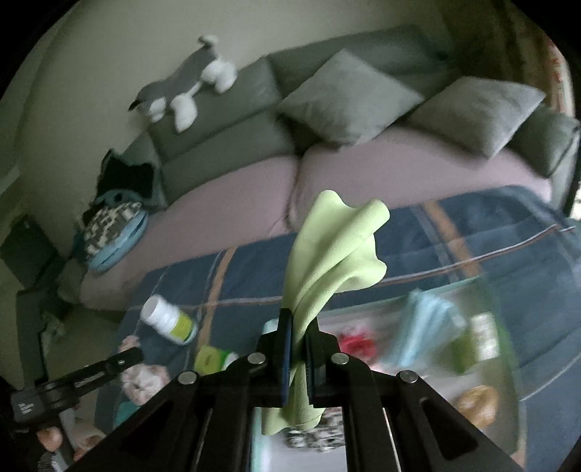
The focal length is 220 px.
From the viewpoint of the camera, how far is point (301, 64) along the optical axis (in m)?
0.710

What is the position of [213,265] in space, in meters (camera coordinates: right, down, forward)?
(-0.180, 0.020, 0.478)

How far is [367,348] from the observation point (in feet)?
0.717

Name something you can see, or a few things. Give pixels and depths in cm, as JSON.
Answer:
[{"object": "plush dog", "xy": [185, 94], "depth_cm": 80.8}, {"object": "green box", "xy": [211, 358], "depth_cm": 29.0}, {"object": "light green cloth", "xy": [334, 247], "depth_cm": 11.0}, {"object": "pale green tray", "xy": [363, 320], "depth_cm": 26.9}]

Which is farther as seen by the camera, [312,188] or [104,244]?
[104,244]

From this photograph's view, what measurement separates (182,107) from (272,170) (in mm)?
623

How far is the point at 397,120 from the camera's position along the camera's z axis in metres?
0.651

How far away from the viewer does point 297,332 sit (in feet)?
0.350

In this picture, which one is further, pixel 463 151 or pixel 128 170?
pixel 128 170

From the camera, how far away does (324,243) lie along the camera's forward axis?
11.7 cm

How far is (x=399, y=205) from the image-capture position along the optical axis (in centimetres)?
41.0

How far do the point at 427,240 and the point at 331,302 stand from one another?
18.6cm

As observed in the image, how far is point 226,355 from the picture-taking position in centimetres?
28.6

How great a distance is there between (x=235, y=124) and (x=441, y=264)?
1005 mm

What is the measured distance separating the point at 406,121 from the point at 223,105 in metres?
0.798

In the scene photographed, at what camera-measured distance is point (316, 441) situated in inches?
6.34

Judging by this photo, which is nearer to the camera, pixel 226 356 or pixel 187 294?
pixel 226 356

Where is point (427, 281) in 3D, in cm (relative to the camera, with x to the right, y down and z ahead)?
(18.5, 3.5, 27.0)
